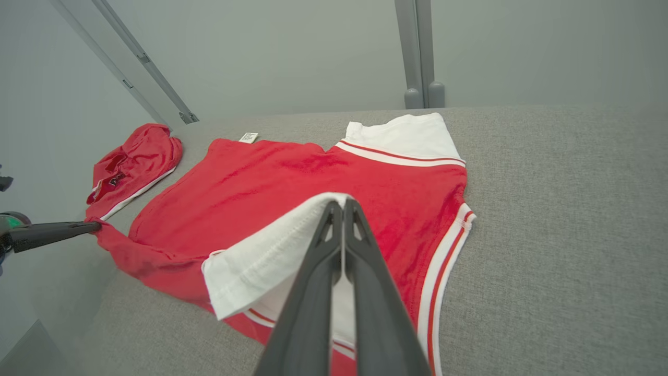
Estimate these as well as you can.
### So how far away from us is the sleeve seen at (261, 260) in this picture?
13.3cm

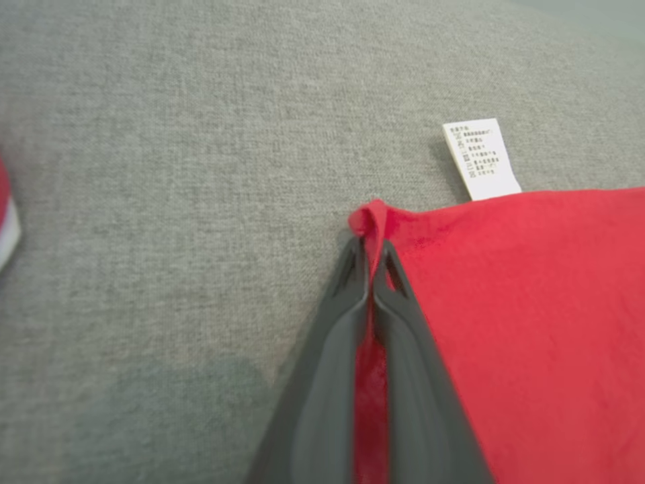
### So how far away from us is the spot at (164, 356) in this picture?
7.9cm

